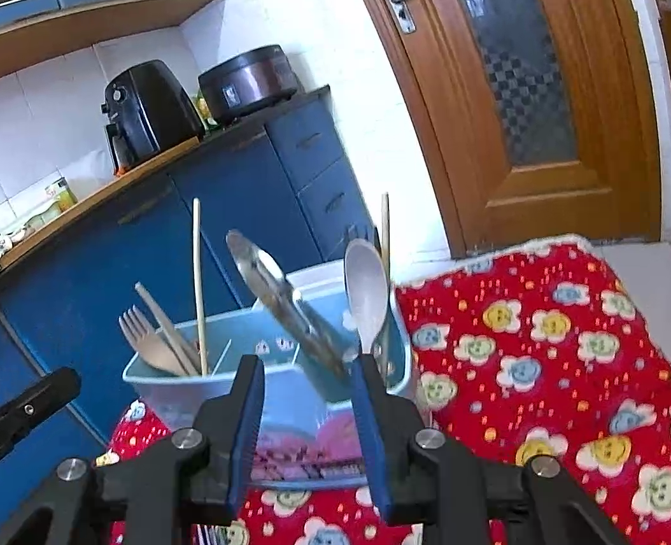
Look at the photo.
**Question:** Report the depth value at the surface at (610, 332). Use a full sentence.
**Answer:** In this image, the depth of the surface at (610, 332) is roughly 27.4 centimetres.

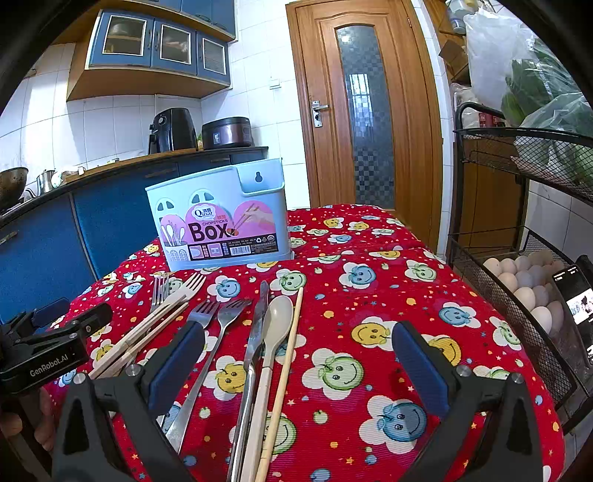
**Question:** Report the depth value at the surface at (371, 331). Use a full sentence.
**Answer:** In this image, the depth of the surface at (371, 331) is roughly 16.1 centimetres.

